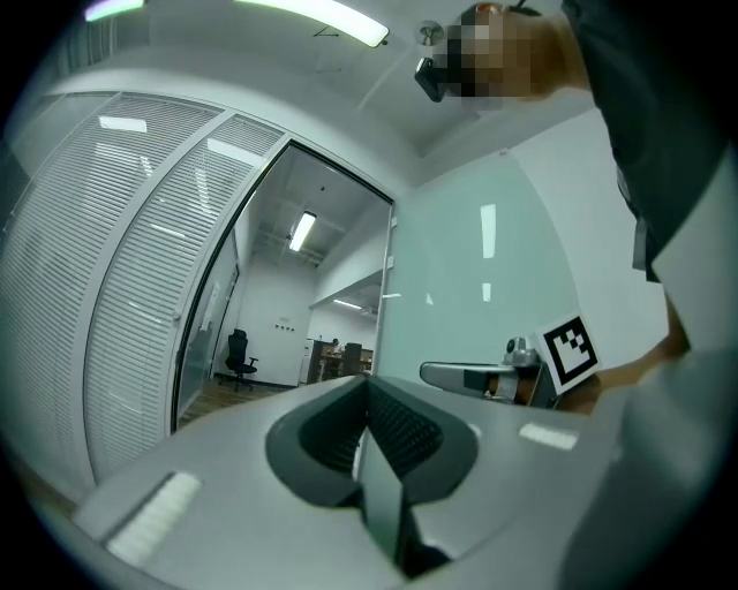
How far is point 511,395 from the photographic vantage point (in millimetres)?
116

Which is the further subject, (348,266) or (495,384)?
(348,266)

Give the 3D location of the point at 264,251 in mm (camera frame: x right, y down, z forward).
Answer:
(-2523, -1001, 3797)

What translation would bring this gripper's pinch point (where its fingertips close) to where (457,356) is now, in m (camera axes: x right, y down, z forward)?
(0.328, 0.190, 0.493)

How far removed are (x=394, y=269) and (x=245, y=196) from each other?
34.15 inches

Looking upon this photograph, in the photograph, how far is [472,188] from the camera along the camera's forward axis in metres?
0.759

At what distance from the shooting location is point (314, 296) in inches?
157.87

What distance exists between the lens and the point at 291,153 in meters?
2.041

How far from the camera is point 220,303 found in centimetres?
232.0

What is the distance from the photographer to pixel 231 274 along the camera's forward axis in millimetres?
2440

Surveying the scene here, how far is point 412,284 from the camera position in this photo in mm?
893

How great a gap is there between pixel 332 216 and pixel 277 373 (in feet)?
11.468

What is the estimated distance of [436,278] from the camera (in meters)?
0.787

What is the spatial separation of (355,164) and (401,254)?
750 millimetres

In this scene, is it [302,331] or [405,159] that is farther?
[302,331]

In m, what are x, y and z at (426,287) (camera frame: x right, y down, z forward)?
(0.275, -0.027, 0.815)

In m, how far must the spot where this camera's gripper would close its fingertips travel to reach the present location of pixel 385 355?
0.812

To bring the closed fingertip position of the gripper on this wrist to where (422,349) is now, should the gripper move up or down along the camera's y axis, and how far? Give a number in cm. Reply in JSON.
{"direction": "down", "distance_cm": 19.4}

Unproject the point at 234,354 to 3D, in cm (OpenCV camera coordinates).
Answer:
(-248.3, 113.8, 266.0)

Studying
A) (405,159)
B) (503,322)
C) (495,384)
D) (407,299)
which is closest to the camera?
(495,384)

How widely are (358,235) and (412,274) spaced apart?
87.51 inches

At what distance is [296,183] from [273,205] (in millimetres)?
689

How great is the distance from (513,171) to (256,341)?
14.348ft

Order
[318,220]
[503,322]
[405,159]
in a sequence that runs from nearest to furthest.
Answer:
[503,322] < [405,159] < [318,220]

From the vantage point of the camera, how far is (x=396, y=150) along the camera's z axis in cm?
152.2

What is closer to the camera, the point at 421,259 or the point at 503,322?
the point at 503,322

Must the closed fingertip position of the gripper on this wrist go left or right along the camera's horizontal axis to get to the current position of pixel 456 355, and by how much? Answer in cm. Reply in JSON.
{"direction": "right", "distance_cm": 32.5}
